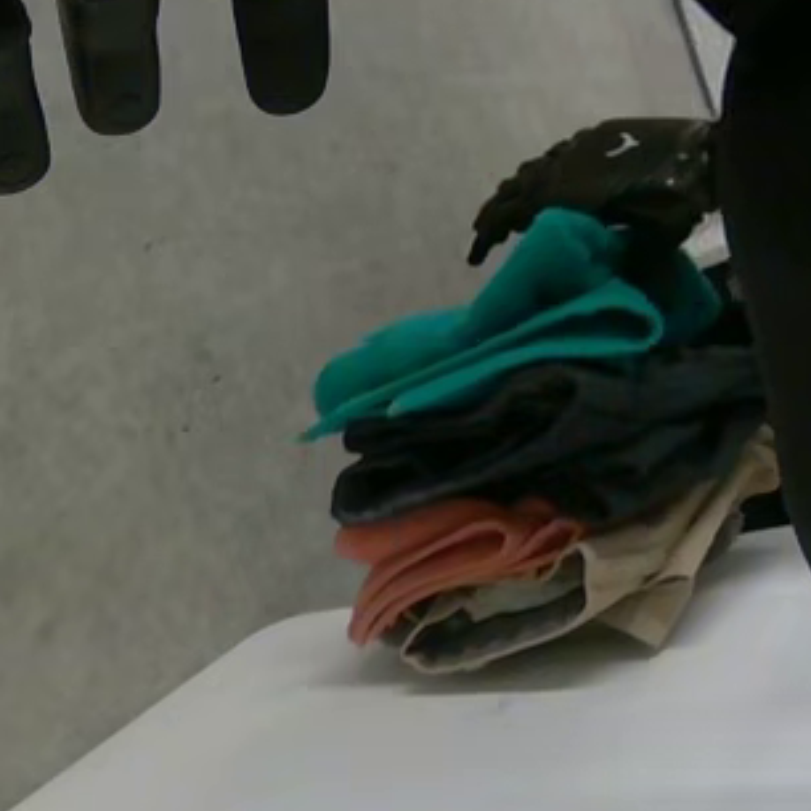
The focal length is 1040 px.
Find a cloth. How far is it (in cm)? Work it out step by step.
Location: (602, 441)
Edge pixels: (539, 367), (553, 504)
Span in pixels = √((553 − 539)² + (504 − 367)²) = 138 px
Actual span ≈ 8.0 cm
Depth = focal length × actual span ÷ span in pixels = 1040 × 8.0 ÷ 138 = 60.3 cm
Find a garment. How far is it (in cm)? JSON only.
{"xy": [449, 547], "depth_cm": 64.6}
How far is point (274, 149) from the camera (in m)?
1.208
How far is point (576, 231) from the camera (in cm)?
57.9
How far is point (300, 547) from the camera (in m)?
1.104
